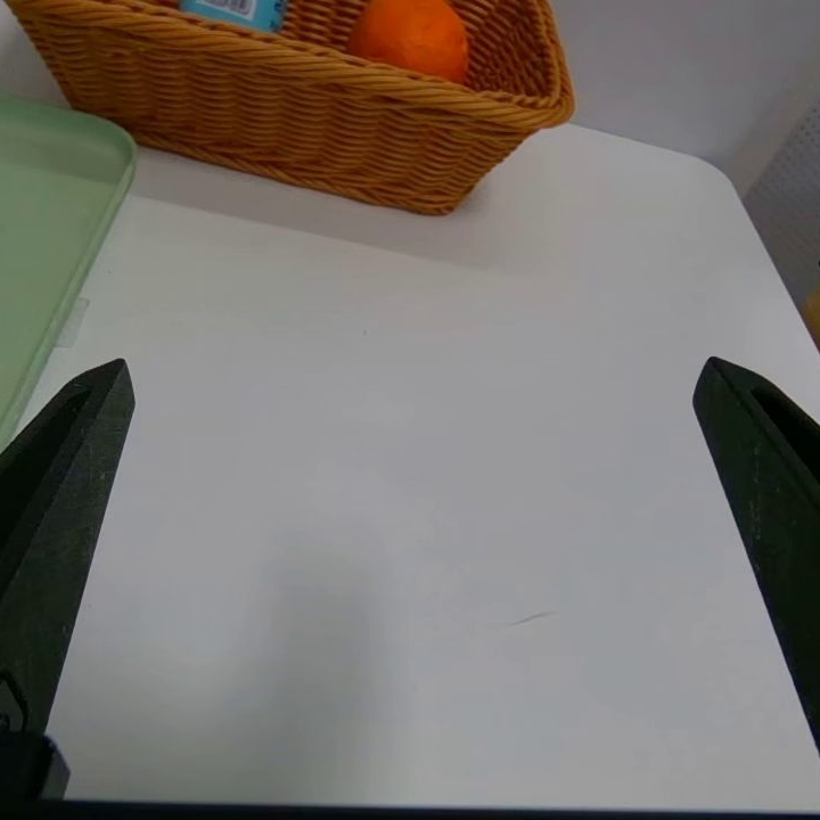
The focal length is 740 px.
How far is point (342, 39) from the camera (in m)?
0.49
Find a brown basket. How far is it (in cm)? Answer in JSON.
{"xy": [253, 100], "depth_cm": 37.3}
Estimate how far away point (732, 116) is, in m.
0.55
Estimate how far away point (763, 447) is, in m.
0.10
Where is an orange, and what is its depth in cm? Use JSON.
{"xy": [410, 35], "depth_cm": 40.3}
